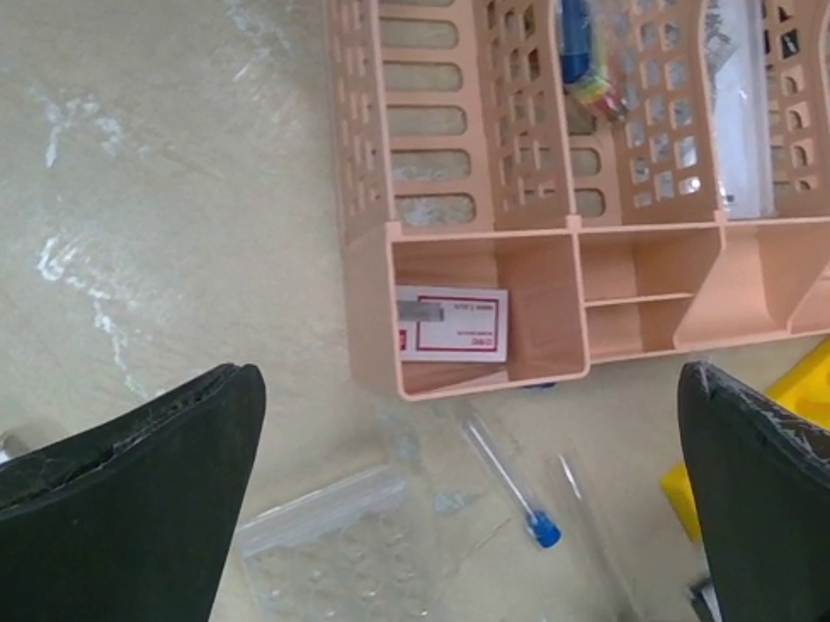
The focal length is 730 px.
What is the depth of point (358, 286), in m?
0.335
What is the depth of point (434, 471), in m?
0.370
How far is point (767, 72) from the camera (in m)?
0.416
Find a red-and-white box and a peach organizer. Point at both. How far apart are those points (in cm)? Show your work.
Red-and-white box: pixel (461, 339), depth ≈ 36.4 cm
Peach organizer: pixel (528, 199), depth ≈ 35.7 cm
Offset across the image ≈ 7.6 cm
Depth offset = 36.4 - 35.7 = 0.7 cm
Straight-line distance = sqrt(offset across the image^2 + depth offset^2) = sqrt(7.6^2 + 0.7^2) = 7.6 cm
